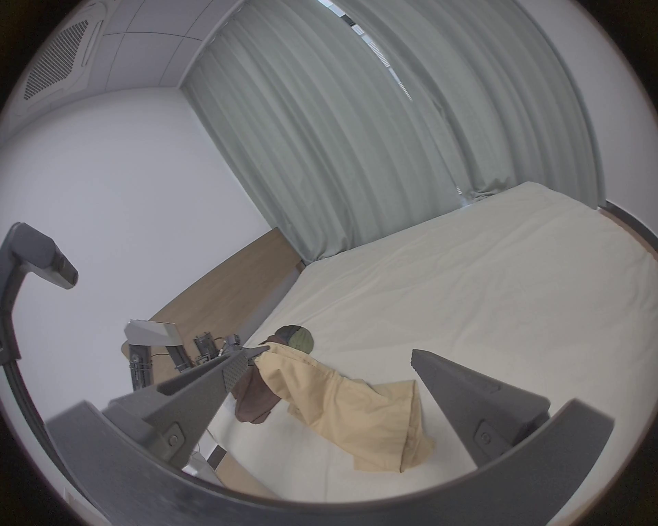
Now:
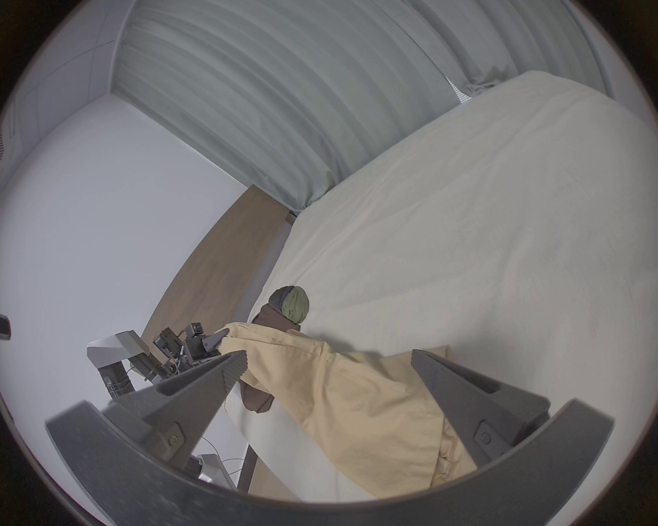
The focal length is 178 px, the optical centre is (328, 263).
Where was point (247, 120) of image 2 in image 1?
[291, 174]
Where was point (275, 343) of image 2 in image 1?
[305, 363]
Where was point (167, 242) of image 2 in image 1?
[192, 252]
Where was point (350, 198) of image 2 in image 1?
[359, 266]
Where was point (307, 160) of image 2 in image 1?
[329, 223]
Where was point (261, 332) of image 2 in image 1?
[296, 353]
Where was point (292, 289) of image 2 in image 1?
[299, 328]
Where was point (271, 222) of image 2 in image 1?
[284, 265]
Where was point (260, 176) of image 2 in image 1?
[286, 223]
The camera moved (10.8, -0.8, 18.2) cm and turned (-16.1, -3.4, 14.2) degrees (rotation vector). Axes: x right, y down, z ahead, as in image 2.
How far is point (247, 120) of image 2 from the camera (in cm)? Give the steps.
Same point in image 1: (291, 174)
Lens distortion: too large to triangulate
Estimated depth ≈ 92.4 cm
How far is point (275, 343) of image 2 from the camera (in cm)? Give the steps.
Same point in image 1: (305, 363)
Lens distortion: too large to triangulate
Estimated depth ≈ 29.1 cm
